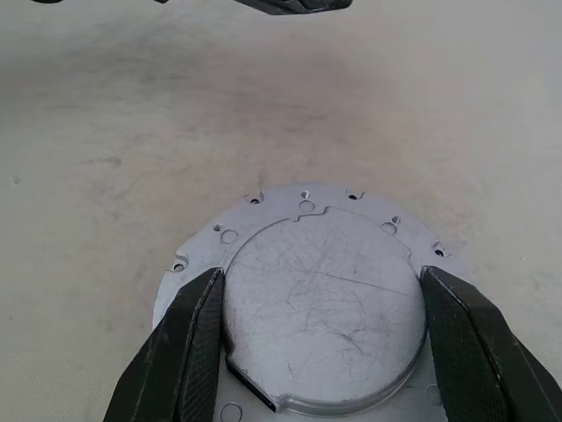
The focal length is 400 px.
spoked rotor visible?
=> No.
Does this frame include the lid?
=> Yes.
